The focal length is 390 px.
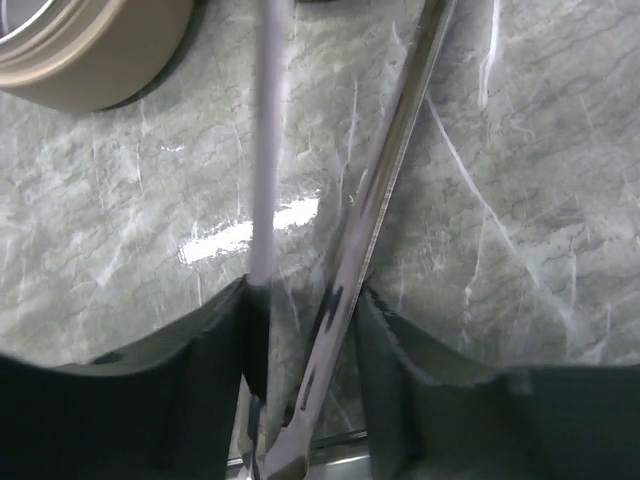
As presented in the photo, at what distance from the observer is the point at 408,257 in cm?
15.1

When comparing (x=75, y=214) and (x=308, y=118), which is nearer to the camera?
(x=308, y=118)

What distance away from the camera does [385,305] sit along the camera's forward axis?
4.47 inches

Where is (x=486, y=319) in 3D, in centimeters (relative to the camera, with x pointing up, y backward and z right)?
(-2.8, -14.3, 6.2)

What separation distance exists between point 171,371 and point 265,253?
0.314ft

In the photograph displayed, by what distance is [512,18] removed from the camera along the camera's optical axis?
14.4 centimetres

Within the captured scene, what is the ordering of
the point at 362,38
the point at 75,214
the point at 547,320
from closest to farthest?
1. the point at 547,320
2. the point at 362,38
3. the point at 75,214

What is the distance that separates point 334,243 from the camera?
0.16m

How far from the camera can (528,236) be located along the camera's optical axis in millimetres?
141

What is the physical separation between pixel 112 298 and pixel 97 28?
0.371 ft

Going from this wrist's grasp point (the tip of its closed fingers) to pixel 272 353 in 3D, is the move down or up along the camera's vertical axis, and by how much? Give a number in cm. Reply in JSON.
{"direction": "down", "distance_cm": 2.8}

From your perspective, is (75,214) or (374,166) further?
(75,214)

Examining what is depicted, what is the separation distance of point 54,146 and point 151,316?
0.331ft

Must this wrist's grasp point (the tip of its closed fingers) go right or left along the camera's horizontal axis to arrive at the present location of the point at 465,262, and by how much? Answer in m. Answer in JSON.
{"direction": "right", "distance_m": 0.061}

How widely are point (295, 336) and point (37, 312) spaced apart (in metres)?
0.14

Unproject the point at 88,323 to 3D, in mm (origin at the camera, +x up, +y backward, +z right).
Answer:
(-39, -185, -110)

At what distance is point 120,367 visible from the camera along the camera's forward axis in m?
0.07

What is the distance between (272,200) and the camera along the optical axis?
16.5 cm

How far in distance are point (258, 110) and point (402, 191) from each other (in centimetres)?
7.1

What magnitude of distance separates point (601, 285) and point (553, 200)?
1.32 inches

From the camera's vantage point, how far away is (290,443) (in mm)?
150

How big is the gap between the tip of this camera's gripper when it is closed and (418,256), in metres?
0.05

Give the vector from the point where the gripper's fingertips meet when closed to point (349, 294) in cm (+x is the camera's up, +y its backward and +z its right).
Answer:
(-0.2, 0.0, 1.8)

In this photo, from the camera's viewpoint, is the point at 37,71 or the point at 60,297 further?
the point at 60,297

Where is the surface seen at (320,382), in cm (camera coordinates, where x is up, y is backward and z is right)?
(-5.4, -15.0, 0.1)

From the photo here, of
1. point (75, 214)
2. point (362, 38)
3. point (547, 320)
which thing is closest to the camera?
point (547, 320)

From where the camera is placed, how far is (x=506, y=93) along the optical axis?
144 millimetres
